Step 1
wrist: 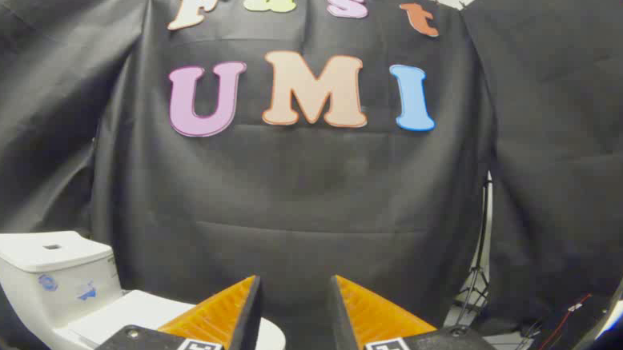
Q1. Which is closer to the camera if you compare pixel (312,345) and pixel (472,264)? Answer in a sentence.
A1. The nearer one is pixel (312,345).

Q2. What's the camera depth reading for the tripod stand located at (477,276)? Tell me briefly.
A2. Estimated at 37.4 inches.

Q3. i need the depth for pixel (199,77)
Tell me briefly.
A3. Maybe 32.1 inches.

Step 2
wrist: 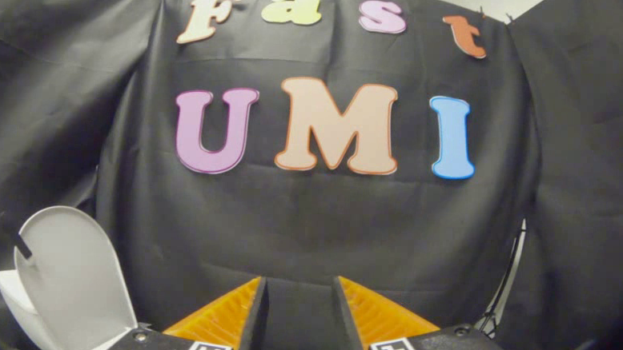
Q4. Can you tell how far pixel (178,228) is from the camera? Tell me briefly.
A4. 28.4 inches, roughly.

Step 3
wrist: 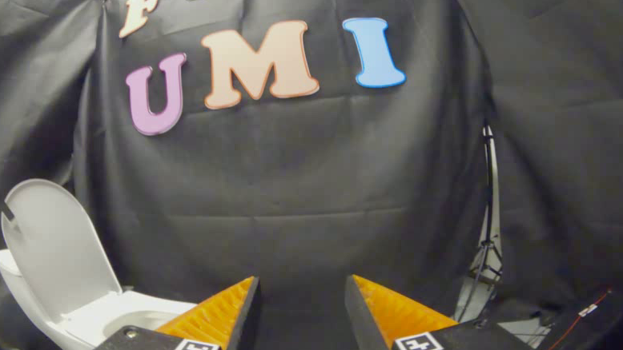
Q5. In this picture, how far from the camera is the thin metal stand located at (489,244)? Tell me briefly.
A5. Approximately 30.9 inches.

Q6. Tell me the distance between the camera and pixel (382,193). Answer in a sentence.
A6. I'd estimate 27.8 inches.

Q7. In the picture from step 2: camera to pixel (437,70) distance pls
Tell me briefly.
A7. Approximately 29.1 inches.

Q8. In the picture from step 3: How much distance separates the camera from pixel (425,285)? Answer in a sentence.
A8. It's roughly 30.1 inches from the lens.

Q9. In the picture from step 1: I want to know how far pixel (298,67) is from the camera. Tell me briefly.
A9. 33.0 inches, roughly.

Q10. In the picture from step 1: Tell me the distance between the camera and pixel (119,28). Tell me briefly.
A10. About 27.7 inches.

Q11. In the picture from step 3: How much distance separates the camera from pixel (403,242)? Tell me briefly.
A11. 28.2 inches or so.

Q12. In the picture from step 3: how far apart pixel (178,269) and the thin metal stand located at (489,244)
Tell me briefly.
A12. Straight line: 45.3 inches.

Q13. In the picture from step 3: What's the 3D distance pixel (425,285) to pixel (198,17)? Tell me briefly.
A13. Looks like 54.8 inches.

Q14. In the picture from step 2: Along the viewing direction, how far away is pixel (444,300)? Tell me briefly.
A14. 26.0 inches, roughly.

